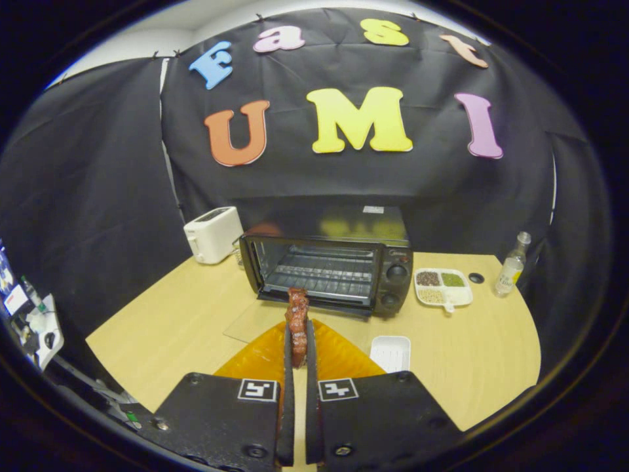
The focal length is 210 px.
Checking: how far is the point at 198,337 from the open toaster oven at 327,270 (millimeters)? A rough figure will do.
372 millimetres.

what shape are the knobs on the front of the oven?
round

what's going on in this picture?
a gripper is holding a reddish-brown piece of what looks like food in front of an open toaster oven on a wooden table, with colorful letters on a black curtain behind it.

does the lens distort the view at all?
yes, it's a wide fisheye view with curved lines and dark corners.

